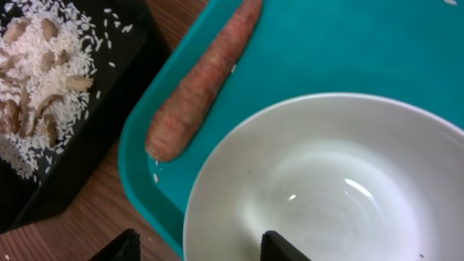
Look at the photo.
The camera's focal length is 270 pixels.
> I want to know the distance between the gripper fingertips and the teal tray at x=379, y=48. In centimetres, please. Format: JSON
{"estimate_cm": 14}
